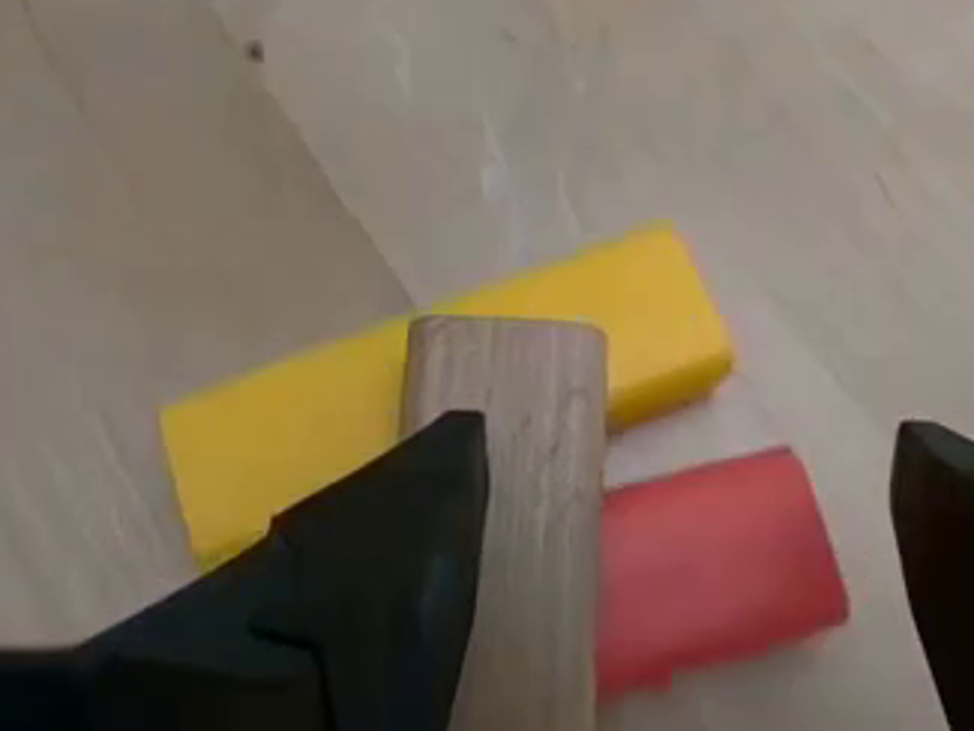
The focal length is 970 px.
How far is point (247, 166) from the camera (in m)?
0.140
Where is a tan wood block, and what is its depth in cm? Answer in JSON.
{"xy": [510, 522], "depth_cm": 10.8}
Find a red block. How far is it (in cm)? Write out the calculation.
Position in the image: (711, 564)
Edge pixels: (600, 599), (824, 532)
Apparent span = sqrt((824 - 600)^2 + (599 - 532)^2) = 234 px
Actual span ≈ 2.8 cm
Depth = focal length * actual span / apparent span = 970 * 2.8 / 234 = 11.6 cm
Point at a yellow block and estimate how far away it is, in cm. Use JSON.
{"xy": [307, 423], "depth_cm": 12.2}
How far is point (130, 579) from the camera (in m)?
0.120
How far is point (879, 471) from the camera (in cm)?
13.3
